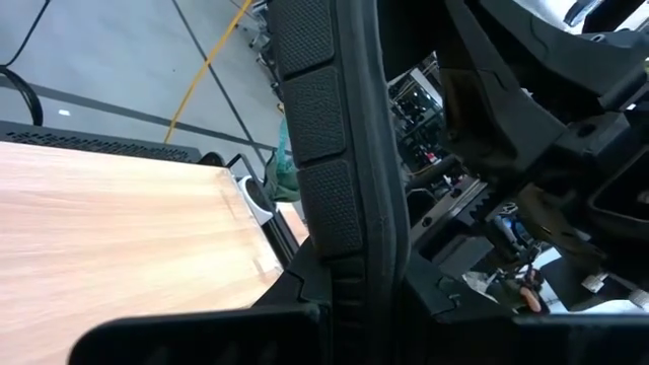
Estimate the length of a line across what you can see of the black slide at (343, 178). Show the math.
Physical span ≈ 2.4 cm
Edge pixels: (301, 185), (399, 171)
Span in the image = √((399 - 301)² + (185 - 171)²) = 99 px
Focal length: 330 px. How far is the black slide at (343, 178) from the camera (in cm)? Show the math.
Distance from the camera = focal length · physical span / span in the image = 330 · 2.4 / 99 = 8.0 cm
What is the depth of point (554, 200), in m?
0.146
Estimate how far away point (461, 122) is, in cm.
16.1
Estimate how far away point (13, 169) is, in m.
0.248
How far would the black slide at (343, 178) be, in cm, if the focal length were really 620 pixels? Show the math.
Distance from the camera = focal length · physical span / span in the image = 620 · 2.4 / 99 = 15.0 cm
